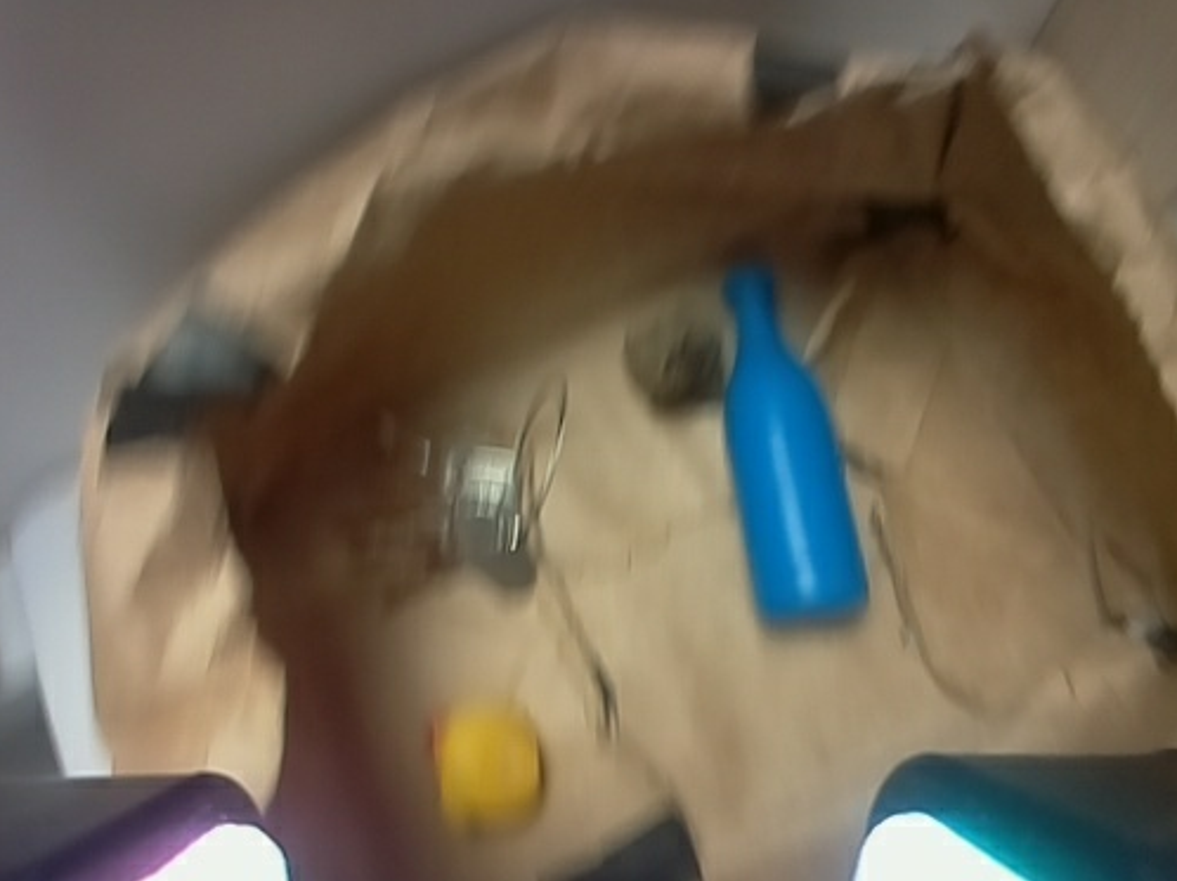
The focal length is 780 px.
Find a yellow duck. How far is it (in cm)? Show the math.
Location: (488, 766)
Edge pixels: (482, 706), (496, 832)
Size in the image = sqrt((496 - 482)^2 + (832 - 706)^2) = 127 px
Actual size ≈ 3.8 cm
Depth = focal length * actual size / size in the image = 780 * 3.8 / 127 = 23.3 cm
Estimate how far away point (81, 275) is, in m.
0.208
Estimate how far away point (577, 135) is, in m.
0.176
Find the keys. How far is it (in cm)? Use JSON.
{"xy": [488, 485], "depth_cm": 25.1}
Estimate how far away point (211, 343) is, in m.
0.154
